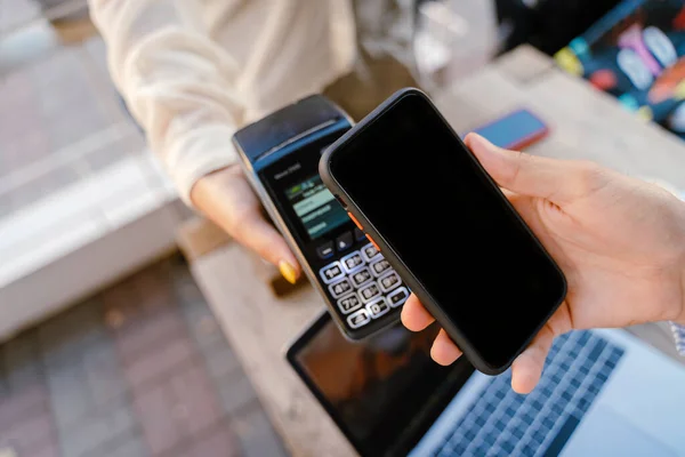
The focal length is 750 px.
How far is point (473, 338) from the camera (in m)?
0.40
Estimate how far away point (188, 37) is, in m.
0.47
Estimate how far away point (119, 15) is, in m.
0.47
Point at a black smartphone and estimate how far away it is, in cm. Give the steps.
Position in the image: (444, 227)
Opposite edges: (364, 120), (529, 342)
Apparent span = sqrt((529 - 364)^2 + (342 - 120)^2) = 277 px
Real span: about 14.7 cm
Depth = focal length * real span / apparent span = 750 * 14.7 / 277 = 39.8 cm
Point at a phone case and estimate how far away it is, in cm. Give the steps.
Position in the image: (396, 259)
Opposite edges: (353, 129), (501, 371)
Apparent span = sqrt((501 - 353)^2 + (371 - 129)^2) = 284 px
Real span: about 14.8 cm
Depth = focal length * real span / apparent span = 750 * 14.8 / 284 = 39.1 cm
